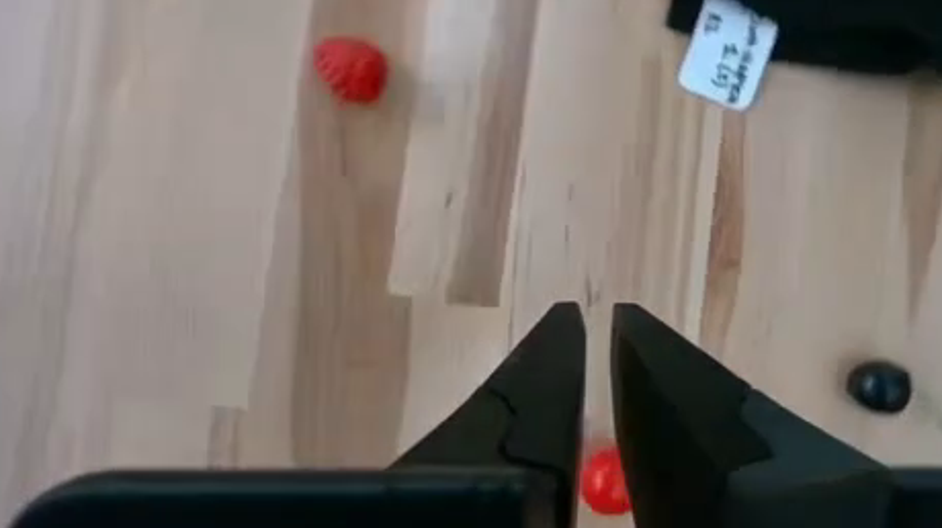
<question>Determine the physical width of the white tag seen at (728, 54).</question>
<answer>3.7 centimetres.</answer>
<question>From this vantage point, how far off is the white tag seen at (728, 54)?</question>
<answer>29.1 centimetres.</answer>
